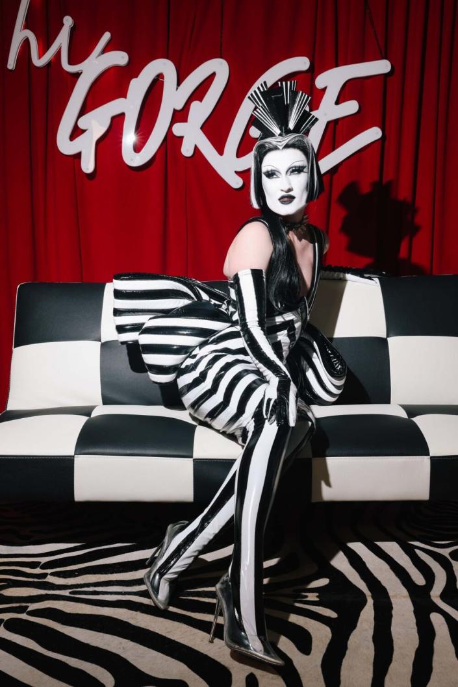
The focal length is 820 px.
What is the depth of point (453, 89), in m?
2.98
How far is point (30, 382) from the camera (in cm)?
256.6
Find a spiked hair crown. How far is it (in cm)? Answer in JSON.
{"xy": [281, 110], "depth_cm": 219.9}
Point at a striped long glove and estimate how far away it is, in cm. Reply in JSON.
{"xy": [262, 346], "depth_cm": 202.4}
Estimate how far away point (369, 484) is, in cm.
209.7
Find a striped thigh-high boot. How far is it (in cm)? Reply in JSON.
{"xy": [255, 522], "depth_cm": 182.2}
